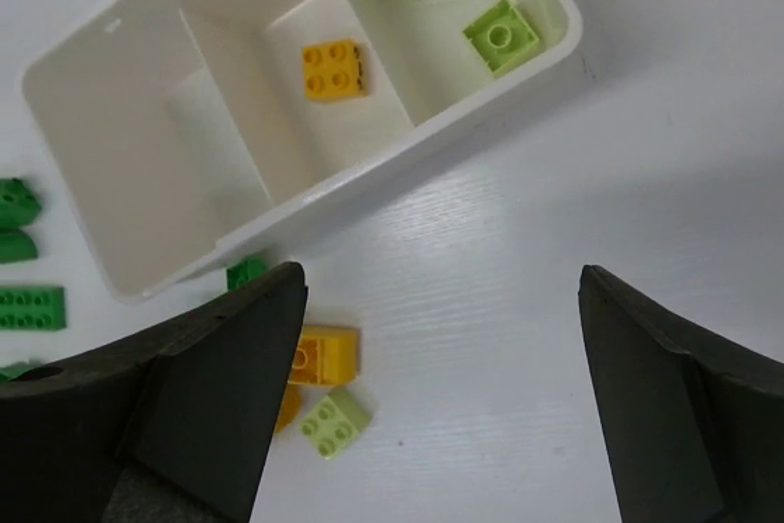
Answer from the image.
Would the white tray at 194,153 remain out ahead of the end effector after it moves 0.3 m forward? Answer: no
How much more must the gripper move forward for its fingers to be level with the long green brick at 35,309? No need to be exact. Reply in plain English. Answer: About 0.11 m, forward only.
Do we move right or left to line up with the long green brick at 35,309? Reply in plain English. Answer: That's left.
What is the lateral distance, with direction, from the gripper tips to the white tray? No need to be exact. Reply in plain English. Answer: 0.18 m to the left or so.
